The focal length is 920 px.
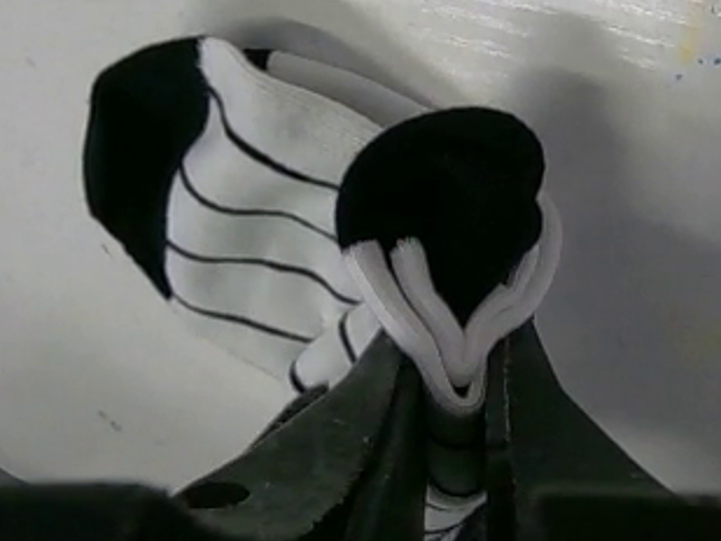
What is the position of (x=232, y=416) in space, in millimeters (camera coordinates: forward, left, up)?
(254, 33, -38)

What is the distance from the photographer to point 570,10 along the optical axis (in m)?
0.122

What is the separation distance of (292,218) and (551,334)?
5.4 cm

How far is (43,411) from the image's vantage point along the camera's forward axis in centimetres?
33.4

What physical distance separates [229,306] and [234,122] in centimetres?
4.8

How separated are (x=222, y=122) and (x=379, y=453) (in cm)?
9.9

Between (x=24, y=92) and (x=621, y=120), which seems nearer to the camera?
(x=621, y=120)

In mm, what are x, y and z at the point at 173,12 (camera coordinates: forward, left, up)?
(171, 34, 47)

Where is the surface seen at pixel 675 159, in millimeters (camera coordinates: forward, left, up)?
(126, -45, 16)

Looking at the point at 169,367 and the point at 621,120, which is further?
the point at 169,367

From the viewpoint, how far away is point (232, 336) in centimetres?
20.9

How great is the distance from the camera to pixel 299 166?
168 mm

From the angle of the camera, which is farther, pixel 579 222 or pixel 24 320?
pixel 24 320

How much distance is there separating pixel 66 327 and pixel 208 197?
0.377ft

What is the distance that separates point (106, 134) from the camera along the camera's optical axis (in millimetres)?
183

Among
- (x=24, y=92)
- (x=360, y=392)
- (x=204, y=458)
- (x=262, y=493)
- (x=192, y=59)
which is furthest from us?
(x=204, y=458)

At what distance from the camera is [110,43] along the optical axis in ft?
0.617

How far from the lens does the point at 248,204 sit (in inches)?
7.13

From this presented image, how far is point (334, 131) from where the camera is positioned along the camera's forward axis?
159 mm

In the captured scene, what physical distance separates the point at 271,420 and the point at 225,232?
7.0 cm

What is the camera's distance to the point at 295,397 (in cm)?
22.6

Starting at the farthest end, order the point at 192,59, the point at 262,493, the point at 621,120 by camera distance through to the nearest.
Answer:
1. the point at 192,59
2. the point at 621,120
3. the point at 262,493
